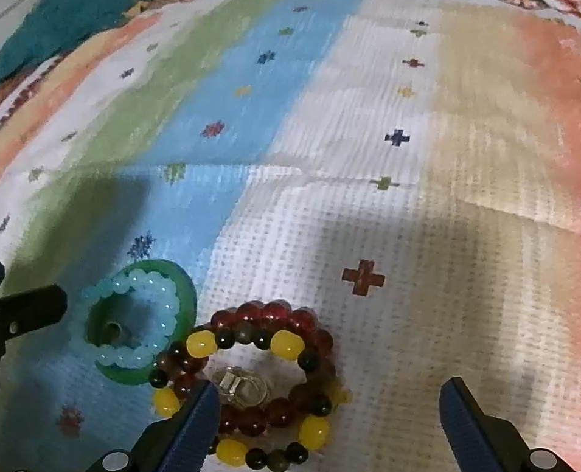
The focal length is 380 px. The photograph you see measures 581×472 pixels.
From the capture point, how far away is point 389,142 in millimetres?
236

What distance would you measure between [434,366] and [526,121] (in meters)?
0.205

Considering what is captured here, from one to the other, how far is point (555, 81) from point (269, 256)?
0.313 m

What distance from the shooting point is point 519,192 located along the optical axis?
19.3 cm

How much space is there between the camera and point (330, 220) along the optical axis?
0.201 metres

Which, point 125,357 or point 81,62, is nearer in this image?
point 125,357

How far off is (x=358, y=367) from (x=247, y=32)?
0.399 m

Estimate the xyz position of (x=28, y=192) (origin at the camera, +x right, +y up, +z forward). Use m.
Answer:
(-0.260, 0.054, 0.303)

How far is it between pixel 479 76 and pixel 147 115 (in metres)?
0.300

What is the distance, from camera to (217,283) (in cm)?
19.6

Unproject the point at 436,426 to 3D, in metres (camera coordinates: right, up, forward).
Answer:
(0.060, -0.078, 0.133)

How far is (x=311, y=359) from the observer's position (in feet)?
0.484

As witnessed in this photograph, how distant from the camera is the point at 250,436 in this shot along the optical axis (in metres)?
0.145

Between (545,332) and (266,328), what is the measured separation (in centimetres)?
13.3

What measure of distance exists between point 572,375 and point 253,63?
0.361 meters

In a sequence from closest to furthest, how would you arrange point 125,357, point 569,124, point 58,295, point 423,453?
point 423,453 < point 58,295 < point 125,357 < point 569,124

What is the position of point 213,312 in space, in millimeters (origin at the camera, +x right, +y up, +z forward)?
(-40, -38, 186)

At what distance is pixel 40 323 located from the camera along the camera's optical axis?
141 millimetres

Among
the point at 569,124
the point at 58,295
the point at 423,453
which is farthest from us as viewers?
the point at 569,124

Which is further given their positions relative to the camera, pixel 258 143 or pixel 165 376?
pixel 258 143

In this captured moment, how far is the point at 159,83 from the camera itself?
1.199 ft

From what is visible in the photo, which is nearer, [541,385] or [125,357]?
[541,385]

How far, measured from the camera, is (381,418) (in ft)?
0.457
